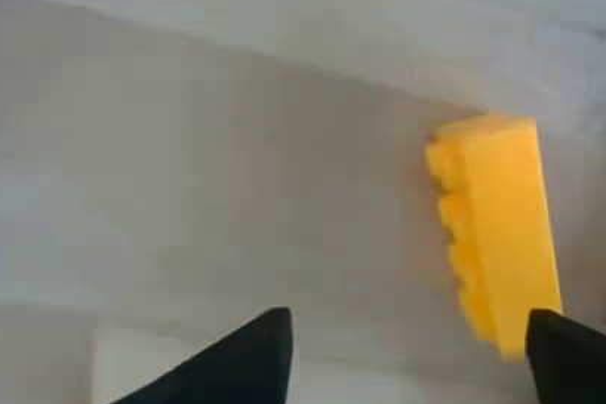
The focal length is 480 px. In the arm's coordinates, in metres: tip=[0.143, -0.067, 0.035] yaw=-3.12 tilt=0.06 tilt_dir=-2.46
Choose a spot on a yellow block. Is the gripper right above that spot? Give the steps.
Yellow block: pixel (498, 228)
Spot straight below the gripper: (393, 255)
Gap right in the image ≈ 0.024 m
Gap up in the image ≈ 0.016 m
Image right, in the arm's axes = (cos(yaw), sin(yaw)) = (cos(-3.12), sin(-3.12)) = (-1.000, -0.022)
Image up, in the arm's axes = (-sin(yaw), cos(yaw)) = (0.022, -1.000)
Move = gap right × image right + gap up × image up = 0.024 × (-1.000, -0.022) + 0.016 × (0.022, -1.000) = (-0.024, -0.017) m
Target = tip + move = (0.143, -0.067) + (-0.024, -0.017) = (0.119, -0.084) m
Length of the move = √((-0.024)² + (-0.017)²) = 0.029 m
Lined up (within 0.02 m)? 0.029 ≥ 0.02, so no
